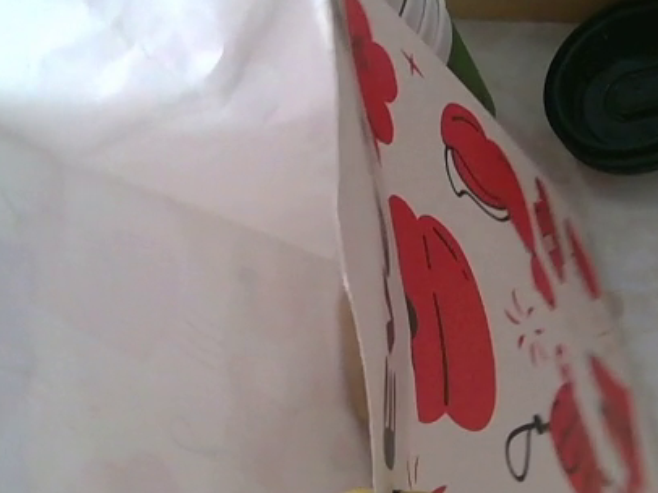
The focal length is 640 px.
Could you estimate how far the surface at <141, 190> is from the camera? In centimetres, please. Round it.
approximately 27 cm
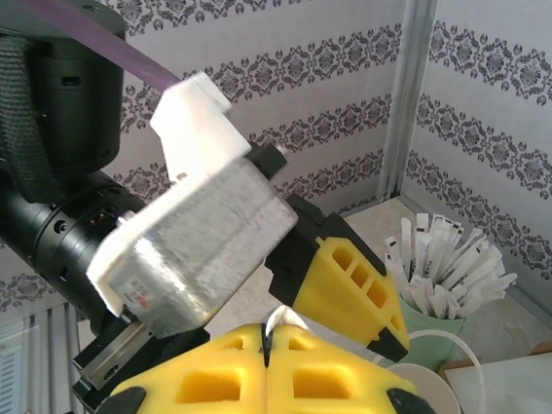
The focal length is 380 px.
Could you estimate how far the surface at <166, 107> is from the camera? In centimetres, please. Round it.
approximately 11 cm
